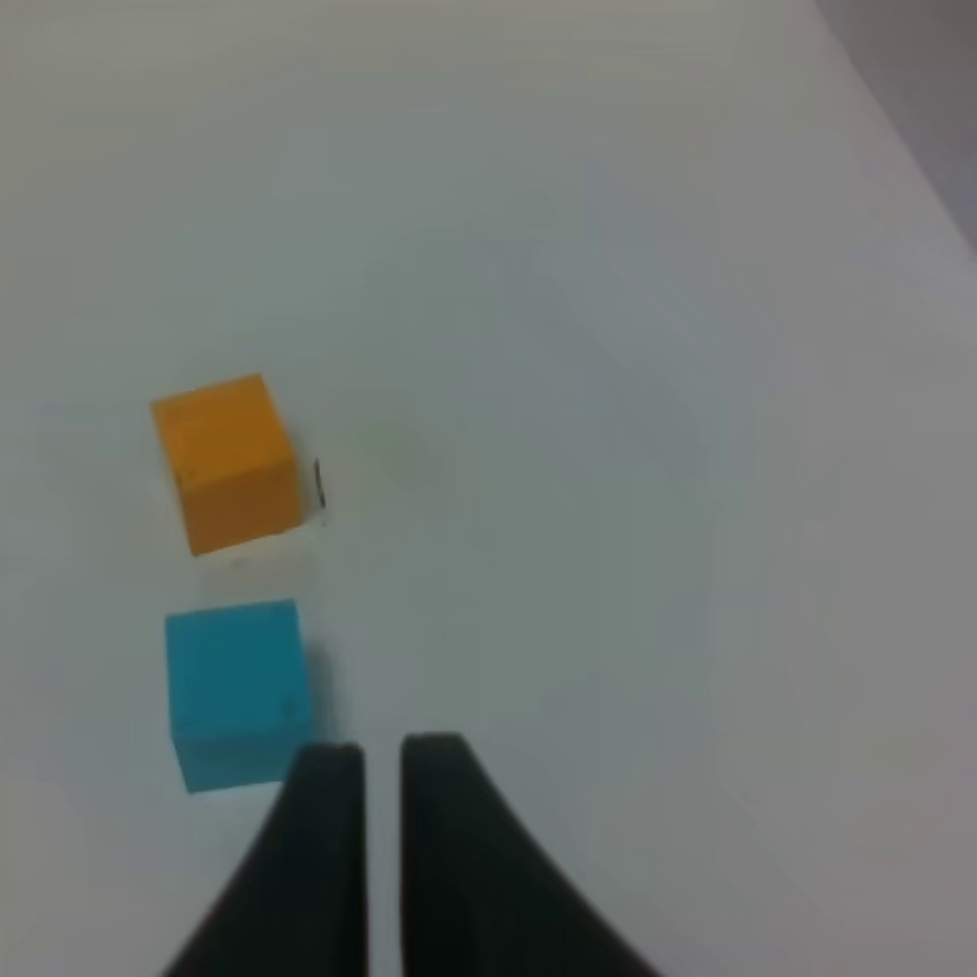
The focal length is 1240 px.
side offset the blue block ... left: 23 mm
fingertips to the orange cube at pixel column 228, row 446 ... 288 mm
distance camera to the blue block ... 357 mm
